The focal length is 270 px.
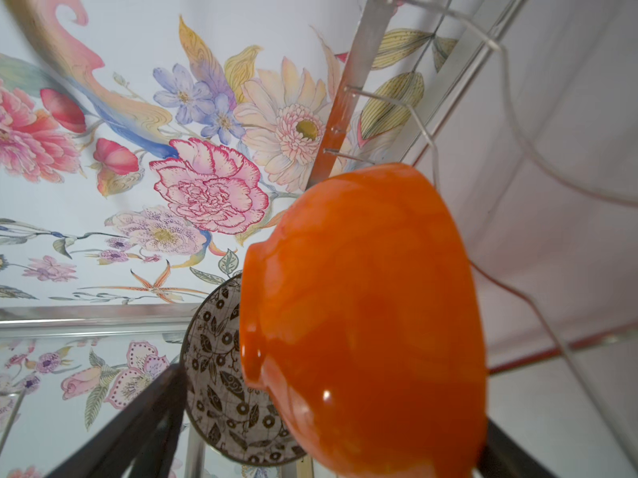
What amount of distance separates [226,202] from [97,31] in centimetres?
18.4

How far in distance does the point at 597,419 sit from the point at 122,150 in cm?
35.2

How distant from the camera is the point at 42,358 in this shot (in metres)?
0.53

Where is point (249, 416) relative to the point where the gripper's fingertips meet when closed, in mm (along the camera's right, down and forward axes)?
(-43, 70, 93)

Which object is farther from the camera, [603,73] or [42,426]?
[42,426]

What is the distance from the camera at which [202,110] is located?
0.727ft

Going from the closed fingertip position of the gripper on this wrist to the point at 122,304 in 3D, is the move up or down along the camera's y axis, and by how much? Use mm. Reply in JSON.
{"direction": "down", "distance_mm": 81}

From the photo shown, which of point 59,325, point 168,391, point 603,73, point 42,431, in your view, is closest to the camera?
point 168,391

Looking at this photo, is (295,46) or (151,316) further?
(151,316)

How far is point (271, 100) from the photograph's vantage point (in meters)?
0.22

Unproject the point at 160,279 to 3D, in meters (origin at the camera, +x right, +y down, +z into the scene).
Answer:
(-0.291, 0.068, 0.471)

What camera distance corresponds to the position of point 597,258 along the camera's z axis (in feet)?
0.34

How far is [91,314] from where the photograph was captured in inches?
21.85

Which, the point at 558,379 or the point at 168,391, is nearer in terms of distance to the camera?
the point at 168,391

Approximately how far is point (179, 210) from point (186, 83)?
0.17 m

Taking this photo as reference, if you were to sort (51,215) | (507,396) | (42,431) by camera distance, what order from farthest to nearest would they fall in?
(42,431)
(51,215)
(507,396)

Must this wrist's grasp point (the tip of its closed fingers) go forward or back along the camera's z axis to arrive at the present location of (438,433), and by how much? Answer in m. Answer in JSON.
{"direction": "back", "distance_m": 0.038}

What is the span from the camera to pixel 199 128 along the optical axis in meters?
0.23

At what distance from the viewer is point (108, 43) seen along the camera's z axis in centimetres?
17.4

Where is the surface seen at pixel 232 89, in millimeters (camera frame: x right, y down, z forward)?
(-71, -114, 210)

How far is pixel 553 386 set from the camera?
0.12 meters

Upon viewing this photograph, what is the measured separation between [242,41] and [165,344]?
0.65 metres

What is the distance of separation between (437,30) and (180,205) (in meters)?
0.30

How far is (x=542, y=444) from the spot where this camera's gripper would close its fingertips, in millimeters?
105

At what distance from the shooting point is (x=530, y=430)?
0.407ft

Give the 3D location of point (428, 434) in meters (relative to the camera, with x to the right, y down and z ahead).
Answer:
(0.022, 0.037, 0.058)

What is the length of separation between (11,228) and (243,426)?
0.39 m
